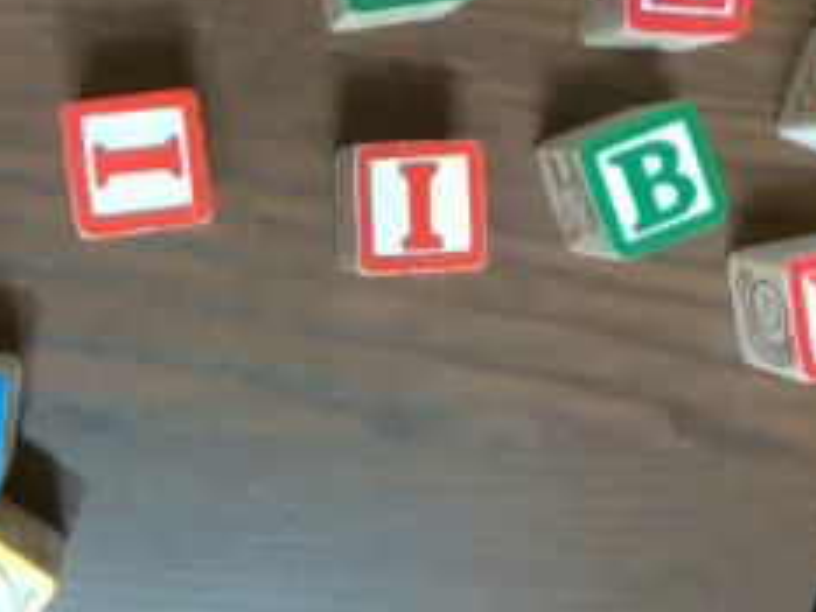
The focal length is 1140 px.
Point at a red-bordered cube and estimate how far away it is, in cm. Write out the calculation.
Location: (134, 155)
Edge pixels: (128, 95), (146, 231)
Size in pixels = sqrt((146 - 128)^2 + (231 - 95)^2) = 137 px
Real size: about 3.0 cm
Distance = focal length * real size / size in pixels = 1140 * 3.0 / 137 = 25.0 cm
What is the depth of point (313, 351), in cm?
29.0
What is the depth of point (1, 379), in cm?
25.3
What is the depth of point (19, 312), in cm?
28.2
